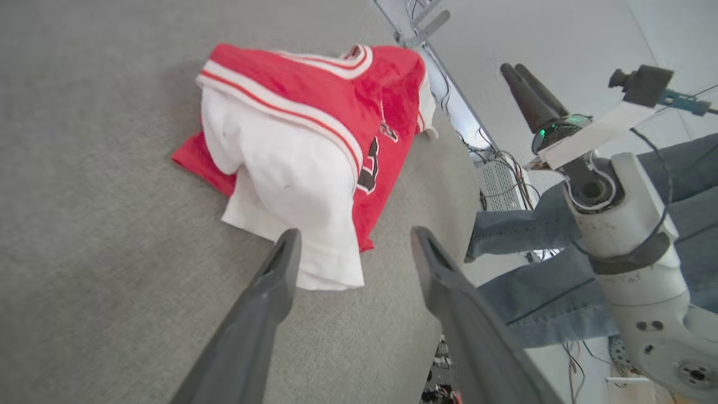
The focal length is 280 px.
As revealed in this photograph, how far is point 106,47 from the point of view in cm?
17.3

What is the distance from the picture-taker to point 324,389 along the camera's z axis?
0.191 metres

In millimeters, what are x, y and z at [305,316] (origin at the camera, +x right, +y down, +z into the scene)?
(-36, 86, 194)

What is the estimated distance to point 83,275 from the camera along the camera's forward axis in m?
0.129

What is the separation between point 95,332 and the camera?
0.410ft

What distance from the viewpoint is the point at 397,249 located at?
280 mm

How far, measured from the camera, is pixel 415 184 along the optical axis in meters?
0.336

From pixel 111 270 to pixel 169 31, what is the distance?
17.5 cm

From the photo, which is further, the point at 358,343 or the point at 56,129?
the point at 358,343

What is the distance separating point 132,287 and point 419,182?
0.937 feet

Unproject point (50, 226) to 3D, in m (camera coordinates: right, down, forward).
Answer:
(-0.148, 0.016, 0.128)

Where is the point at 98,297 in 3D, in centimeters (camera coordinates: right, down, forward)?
(-12.6, 5.0, 13.0)

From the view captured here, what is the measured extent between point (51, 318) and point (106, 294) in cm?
2.2

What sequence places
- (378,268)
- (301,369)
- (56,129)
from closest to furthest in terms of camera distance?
1. (56,129)
2. (301,369)
3. (378,268)

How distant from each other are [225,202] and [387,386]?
19.9cm

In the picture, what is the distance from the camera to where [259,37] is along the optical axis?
25.6 centimetres

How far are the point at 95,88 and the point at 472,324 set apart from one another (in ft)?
0.748

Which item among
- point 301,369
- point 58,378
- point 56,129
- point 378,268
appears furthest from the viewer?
point 378,268

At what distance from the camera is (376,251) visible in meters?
0.258

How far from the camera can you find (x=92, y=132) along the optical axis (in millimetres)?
152

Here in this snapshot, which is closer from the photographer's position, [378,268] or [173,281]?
[173,281]
